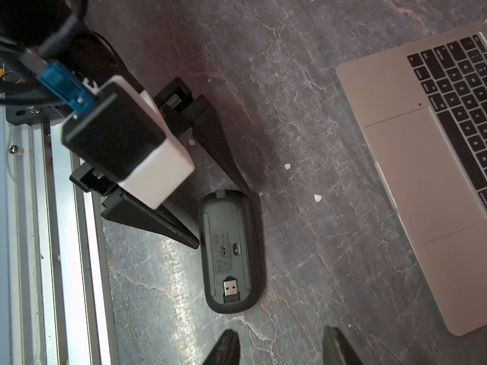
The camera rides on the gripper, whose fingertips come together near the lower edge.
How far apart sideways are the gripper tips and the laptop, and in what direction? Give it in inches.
9.8 to the right
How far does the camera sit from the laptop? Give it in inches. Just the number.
11.4
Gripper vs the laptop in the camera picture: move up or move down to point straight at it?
up
